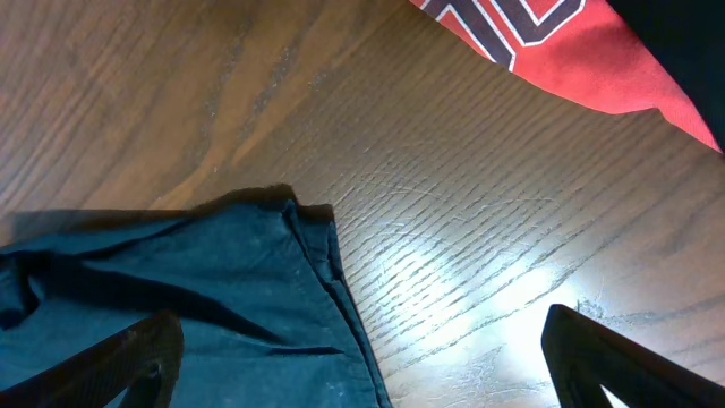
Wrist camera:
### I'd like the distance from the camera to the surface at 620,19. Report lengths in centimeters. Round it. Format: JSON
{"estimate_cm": 15}

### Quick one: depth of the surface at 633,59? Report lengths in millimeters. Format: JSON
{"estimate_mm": 147}

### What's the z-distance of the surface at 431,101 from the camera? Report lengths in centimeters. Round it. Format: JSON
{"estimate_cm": 18}

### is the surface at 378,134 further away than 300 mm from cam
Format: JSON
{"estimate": false}

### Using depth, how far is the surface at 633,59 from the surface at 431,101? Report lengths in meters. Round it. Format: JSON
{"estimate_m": 0.08}

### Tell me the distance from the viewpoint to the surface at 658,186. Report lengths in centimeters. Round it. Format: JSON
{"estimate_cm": 17}

